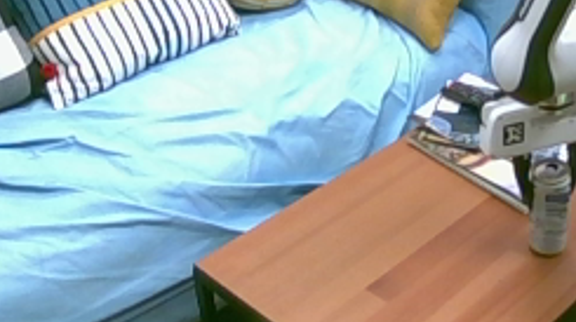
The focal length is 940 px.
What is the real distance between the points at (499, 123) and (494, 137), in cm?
2.1
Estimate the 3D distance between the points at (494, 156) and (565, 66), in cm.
21.6
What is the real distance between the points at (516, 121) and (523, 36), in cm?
20.3
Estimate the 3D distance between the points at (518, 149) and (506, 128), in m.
0.040
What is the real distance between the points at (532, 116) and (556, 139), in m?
0.056
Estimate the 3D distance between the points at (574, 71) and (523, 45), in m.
0.071
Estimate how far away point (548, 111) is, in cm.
122.9
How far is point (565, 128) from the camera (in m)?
1.260
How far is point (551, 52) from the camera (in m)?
1.040
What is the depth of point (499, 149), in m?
1.242
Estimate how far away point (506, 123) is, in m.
1.226
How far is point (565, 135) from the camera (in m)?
1.265
